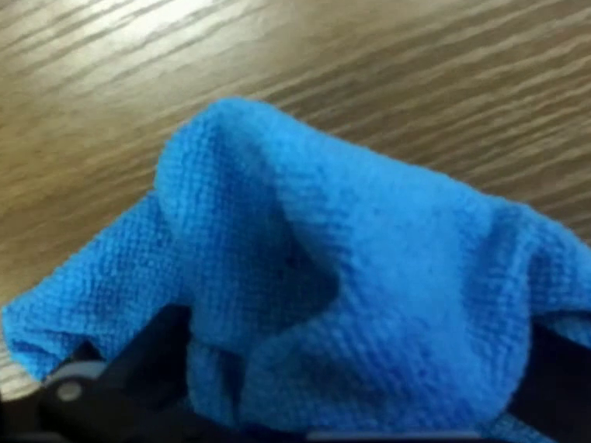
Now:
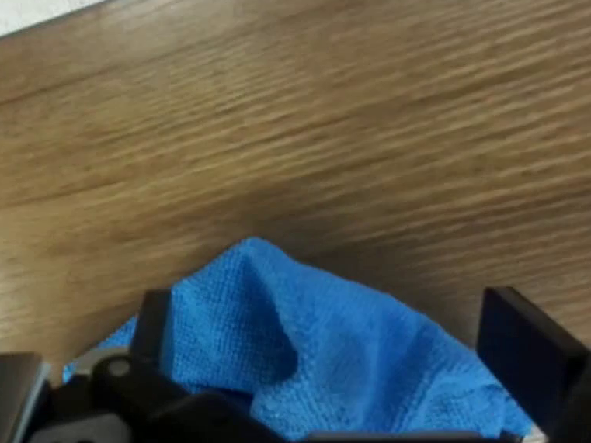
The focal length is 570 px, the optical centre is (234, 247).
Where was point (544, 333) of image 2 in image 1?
on the gripper
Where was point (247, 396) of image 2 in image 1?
moved
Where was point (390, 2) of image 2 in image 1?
out of view
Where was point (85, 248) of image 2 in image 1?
out of view
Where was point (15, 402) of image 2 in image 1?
on the gripper
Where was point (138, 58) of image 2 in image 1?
out of view
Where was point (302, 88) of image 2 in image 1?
out of view
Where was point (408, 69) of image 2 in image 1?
out of view
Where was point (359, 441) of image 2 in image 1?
on the gripper
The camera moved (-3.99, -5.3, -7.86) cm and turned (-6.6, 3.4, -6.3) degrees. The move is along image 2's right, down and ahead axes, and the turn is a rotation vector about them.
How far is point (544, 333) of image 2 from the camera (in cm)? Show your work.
Match in image 1: it moves with the camera, so can't triangulate
Estimated depth ≈ 13.0 cm
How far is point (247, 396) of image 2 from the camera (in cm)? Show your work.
Match in image 1: it moved, so can't triangulate
Estimated depth ≈ 19.3 cm
